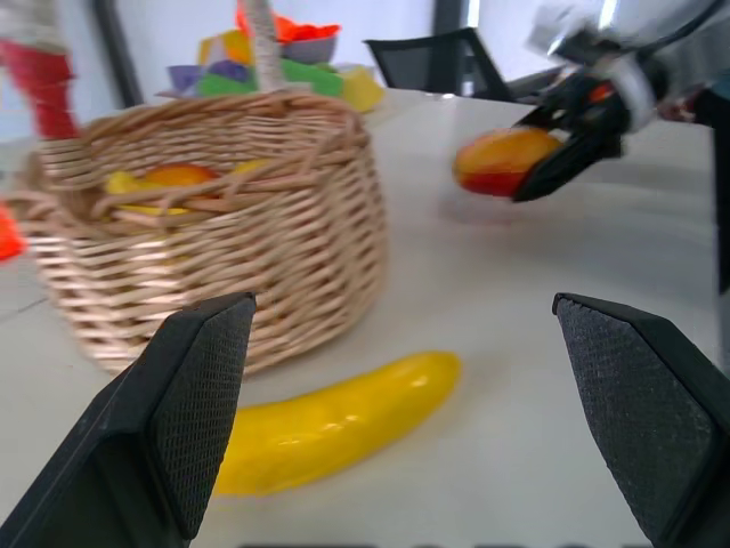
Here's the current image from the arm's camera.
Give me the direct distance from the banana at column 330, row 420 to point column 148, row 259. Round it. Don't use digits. Ten centimetres
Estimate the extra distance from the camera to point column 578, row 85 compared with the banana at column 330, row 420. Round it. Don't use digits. Fourteen centimetres
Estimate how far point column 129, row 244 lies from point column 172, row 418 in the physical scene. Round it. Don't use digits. Fourteen centimetres
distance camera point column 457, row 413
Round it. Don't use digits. Twenty-one centimetres
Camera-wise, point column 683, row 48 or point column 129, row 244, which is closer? Point column 129, row 244
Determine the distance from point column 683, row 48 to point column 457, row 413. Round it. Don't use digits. Twenty-eight centimetres
